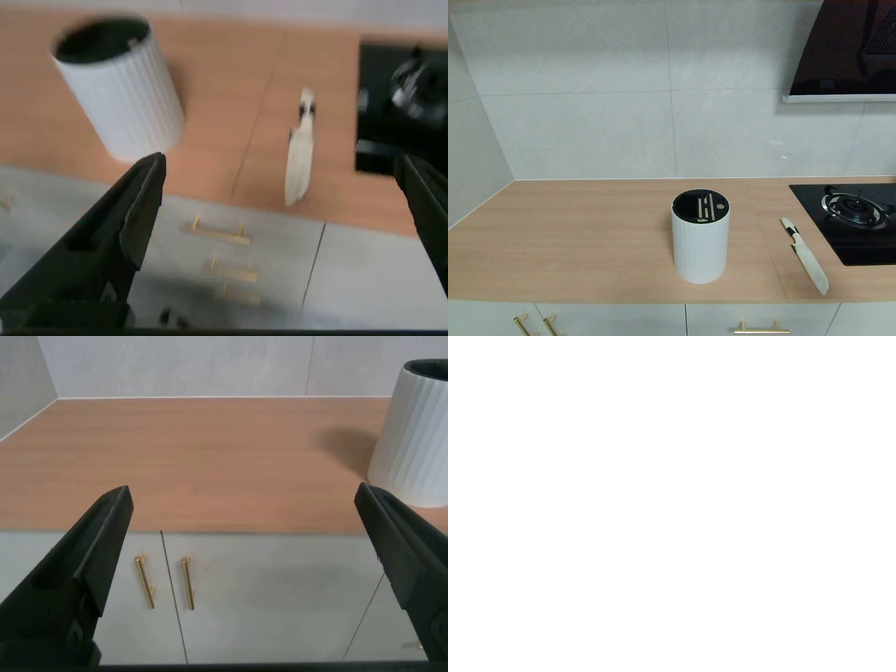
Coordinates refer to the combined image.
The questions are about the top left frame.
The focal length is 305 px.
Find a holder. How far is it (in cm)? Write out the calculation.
Pixel: (121, 88)
Endpoints: (82, 105), (168, 69)
Size in pixels = sqrt((168 - 82)**2 + (105 - 69)**2) = 93 px
Physical size ~ 13.8 cm
Distance from the camera = focal length * physical size / size in pixels = 305 * 13.8 / 93 = 45.3 cm
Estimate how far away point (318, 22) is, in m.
0.831
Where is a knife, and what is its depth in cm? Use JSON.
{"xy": [300, 148], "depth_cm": 53.7}
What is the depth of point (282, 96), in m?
0.647
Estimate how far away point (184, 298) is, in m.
1.175
